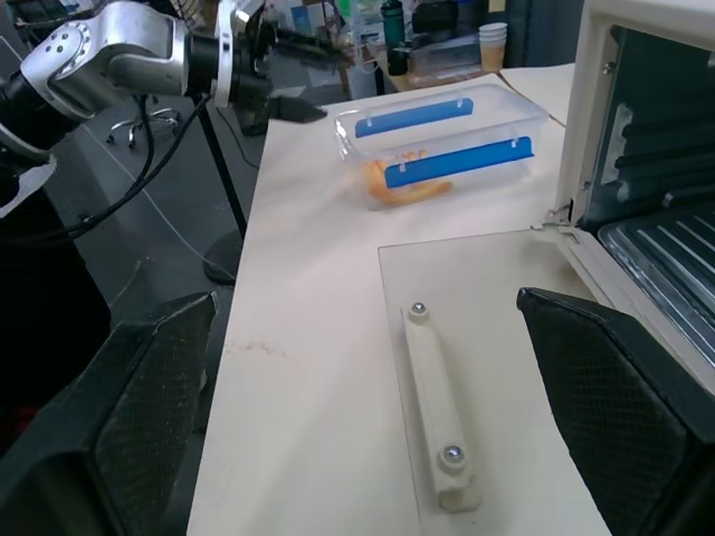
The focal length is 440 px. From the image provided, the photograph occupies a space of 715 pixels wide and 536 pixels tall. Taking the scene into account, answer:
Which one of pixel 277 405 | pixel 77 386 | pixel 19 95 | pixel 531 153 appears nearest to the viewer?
pixel 77 386

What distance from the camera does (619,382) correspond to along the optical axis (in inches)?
2.67

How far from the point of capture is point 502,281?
342mm

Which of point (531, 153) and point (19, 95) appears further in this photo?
point (531, 153)

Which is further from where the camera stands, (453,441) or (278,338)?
(278,338)

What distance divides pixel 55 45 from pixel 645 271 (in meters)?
0.466

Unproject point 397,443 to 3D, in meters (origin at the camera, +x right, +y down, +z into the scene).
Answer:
(0.026, 0.101, 0.249)

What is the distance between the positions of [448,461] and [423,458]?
0.083 feet

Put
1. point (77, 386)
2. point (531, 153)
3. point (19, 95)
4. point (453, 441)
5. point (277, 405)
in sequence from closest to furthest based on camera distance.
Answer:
1. point (77, 386)
2. point (453, 441)
3. point (277, 405)
4. point (19, 95)
5. point (531, 153)

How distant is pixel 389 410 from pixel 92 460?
9.05 inches

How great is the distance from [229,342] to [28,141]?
0.251 meters

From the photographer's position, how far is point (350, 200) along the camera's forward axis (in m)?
0.486

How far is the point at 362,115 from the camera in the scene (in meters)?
0.532

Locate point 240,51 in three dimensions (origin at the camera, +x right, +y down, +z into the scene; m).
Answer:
(-0.094, -0.183, 0.379)

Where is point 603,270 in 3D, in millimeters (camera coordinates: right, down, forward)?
(168, 4, 291)

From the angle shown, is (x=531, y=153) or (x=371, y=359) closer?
(x=371, y=359)

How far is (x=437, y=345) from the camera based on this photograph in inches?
11.01

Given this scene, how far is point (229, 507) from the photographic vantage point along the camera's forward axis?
0.234m

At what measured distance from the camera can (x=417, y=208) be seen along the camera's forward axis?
45.4 cm

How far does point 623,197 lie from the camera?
325mm

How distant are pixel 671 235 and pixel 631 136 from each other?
74 mm

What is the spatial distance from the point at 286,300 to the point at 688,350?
0.269m

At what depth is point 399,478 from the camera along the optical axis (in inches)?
9.17
